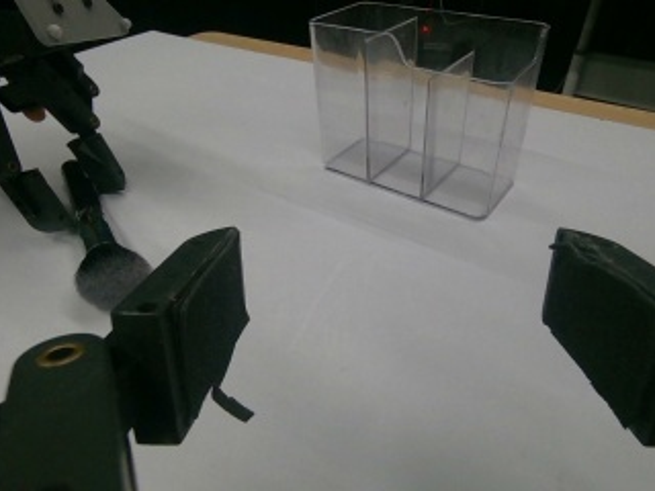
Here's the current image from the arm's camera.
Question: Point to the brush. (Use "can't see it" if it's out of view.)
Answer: <99, 260>

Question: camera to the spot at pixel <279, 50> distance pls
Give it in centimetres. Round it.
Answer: ~62 cm

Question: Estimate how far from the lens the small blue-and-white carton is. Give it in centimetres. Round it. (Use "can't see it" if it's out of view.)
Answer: can't see it

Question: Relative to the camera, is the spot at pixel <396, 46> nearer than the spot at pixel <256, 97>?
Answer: yes

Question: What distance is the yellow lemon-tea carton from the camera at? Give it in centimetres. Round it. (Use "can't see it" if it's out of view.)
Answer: can't see it

